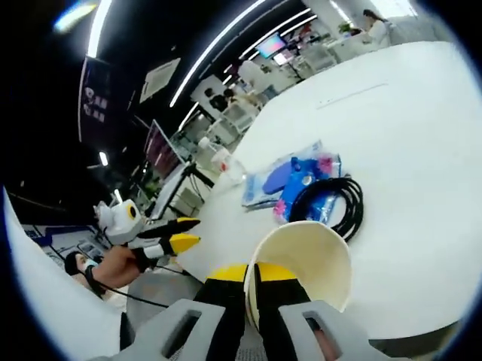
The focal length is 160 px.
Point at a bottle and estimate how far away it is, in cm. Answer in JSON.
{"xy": [223, 159], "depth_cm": 45.3}
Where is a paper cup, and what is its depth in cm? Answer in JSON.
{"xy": [305, 247], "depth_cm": 11.1}
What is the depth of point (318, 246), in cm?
10.6
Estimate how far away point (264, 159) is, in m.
0.493
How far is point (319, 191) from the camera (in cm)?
23.6
